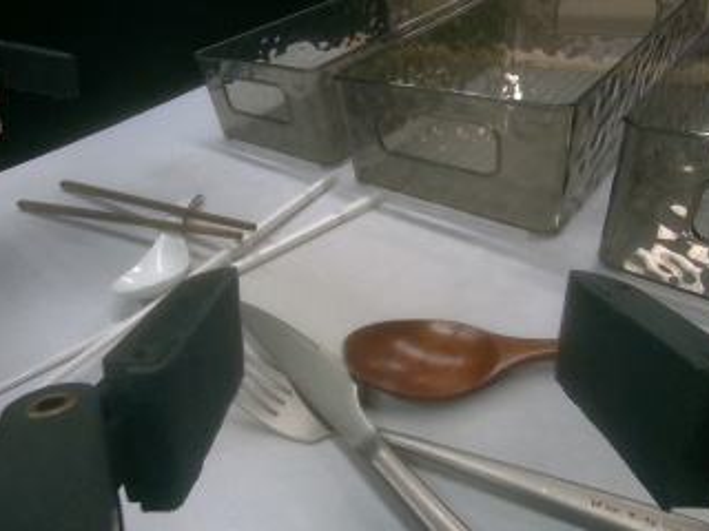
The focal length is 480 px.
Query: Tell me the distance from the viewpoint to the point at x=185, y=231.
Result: 329 millimetres
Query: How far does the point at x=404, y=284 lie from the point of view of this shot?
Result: 258 millimetres
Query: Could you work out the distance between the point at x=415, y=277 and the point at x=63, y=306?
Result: 213 millimetres
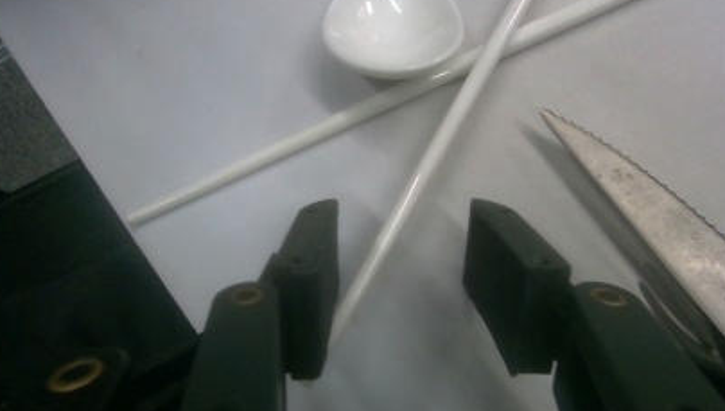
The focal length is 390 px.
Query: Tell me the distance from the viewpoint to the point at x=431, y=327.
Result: 106 millimetres
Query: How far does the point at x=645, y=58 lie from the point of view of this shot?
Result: 129 millimetres
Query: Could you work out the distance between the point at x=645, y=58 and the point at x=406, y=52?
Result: 83 millimetres
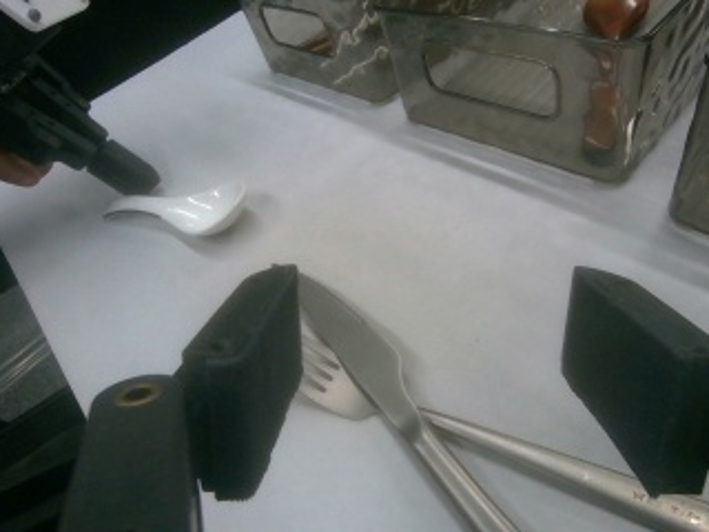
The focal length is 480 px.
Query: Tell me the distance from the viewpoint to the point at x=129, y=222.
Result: 343 millimetres
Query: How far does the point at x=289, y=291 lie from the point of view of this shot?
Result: 90 millimetres
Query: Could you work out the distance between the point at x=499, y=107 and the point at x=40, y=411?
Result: 409 millimetres
